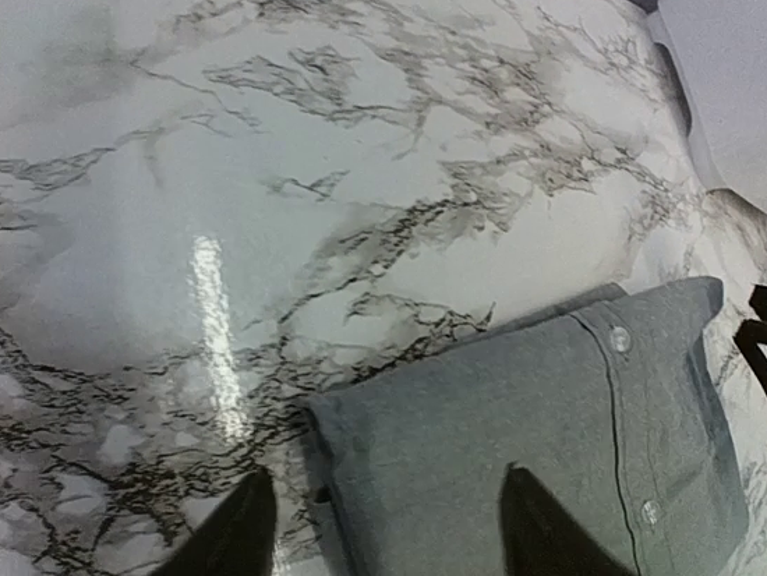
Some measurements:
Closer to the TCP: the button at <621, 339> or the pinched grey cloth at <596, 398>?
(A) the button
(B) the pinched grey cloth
(B)
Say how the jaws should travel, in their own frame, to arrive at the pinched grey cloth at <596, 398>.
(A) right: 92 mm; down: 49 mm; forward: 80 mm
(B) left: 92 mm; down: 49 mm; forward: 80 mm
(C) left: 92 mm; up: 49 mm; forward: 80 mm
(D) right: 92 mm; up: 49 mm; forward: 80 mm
(A)
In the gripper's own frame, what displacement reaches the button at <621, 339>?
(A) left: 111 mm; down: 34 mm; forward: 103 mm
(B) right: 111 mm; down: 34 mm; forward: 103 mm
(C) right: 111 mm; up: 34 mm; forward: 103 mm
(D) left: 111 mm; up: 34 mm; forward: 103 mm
(B)
